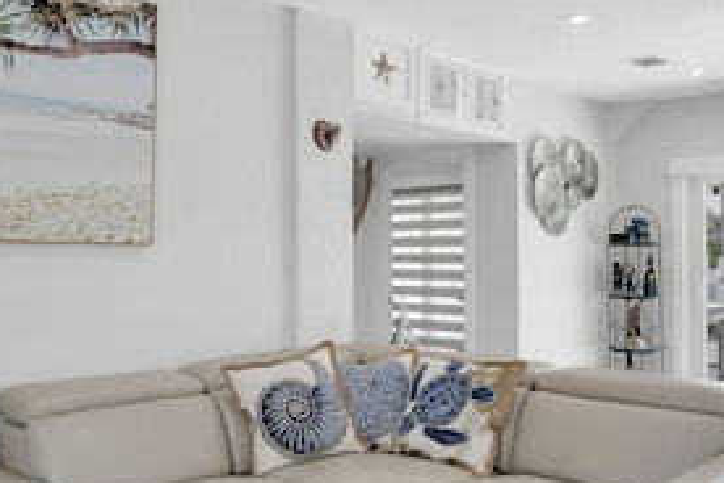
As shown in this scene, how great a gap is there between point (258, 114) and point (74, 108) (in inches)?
39.4

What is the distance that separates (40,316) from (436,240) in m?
3.51

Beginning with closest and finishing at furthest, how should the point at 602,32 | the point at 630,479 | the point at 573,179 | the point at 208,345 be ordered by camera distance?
the point at 630,479, the point at 208,345, the point at 602,32, the point at 573,179

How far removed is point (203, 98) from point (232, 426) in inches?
58.3

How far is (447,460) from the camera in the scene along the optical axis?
3279 mm

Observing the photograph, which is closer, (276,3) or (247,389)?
(247,389)

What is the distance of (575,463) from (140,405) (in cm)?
166

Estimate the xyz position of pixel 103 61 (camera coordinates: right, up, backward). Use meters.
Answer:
(-1.06, 0.73, -3.34)

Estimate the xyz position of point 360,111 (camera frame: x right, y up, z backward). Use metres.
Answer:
(-0.02, 0.73, -4.65)

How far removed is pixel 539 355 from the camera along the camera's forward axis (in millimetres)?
5848

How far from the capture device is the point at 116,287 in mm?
3425

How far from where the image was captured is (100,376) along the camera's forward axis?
10.7 ft

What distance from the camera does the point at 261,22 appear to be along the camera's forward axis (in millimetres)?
4024

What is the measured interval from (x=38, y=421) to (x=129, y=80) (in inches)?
56.8

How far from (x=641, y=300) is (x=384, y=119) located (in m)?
2.87

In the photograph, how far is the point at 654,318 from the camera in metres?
6.65

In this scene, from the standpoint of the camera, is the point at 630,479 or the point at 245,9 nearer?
the point at 630,479

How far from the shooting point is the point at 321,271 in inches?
166

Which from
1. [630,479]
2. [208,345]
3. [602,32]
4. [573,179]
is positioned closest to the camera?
[630,479]

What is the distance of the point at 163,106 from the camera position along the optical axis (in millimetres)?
3573

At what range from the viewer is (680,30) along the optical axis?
4.59 meters

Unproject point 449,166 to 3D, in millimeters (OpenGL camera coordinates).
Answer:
(633, 544, -6091)

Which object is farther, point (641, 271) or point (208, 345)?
point (641, 271)
